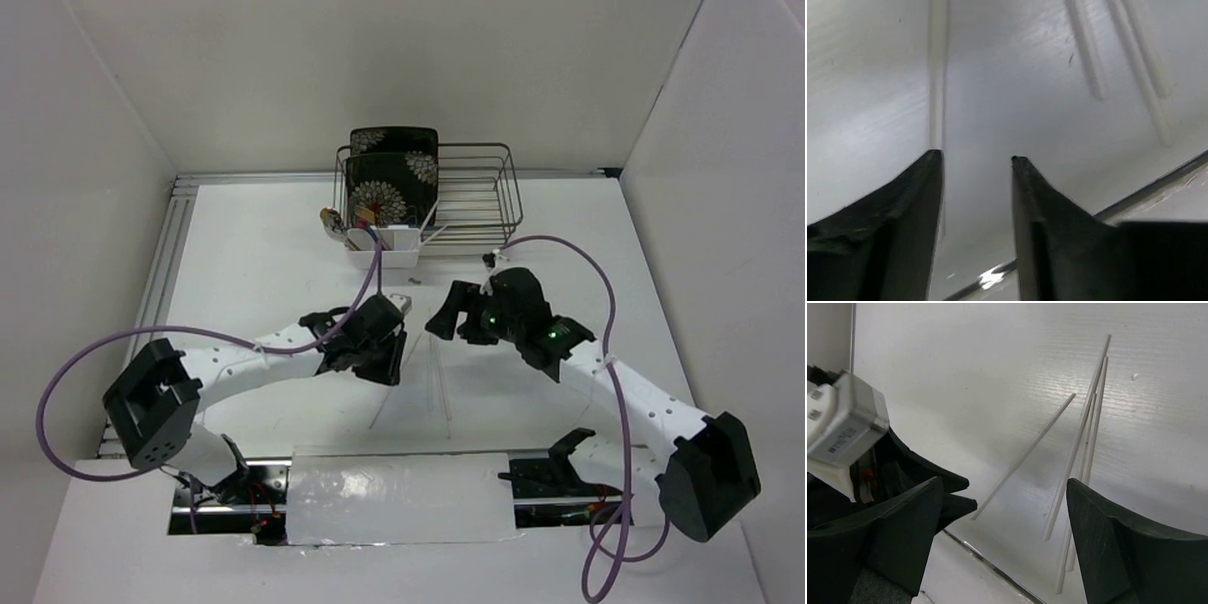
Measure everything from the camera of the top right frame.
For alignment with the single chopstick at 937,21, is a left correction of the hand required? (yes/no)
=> Yes.
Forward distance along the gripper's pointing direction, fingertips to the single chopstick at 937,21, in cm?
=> I'd say 6.8 centimeters.
